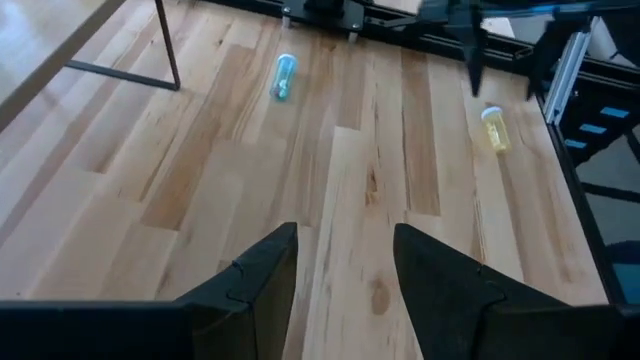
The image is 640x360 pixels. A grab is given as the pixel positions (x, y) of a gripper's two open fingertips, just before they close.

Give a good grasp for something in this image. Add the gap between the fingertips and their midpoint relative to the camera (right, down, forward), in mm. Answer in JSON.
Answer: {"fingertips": [[269, 68], [301, 77]], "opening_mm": 44, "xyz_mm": [-49, -148, 435]}

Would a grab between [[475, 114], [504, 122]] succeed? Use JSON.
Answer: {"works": true}

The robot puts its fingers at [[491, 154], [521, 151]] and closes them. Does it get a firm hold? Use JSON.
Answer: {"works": false, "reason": "slips"}

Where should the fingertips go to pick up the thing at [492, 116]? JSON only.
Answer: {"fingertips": [[485, 143], [513, 142]]}

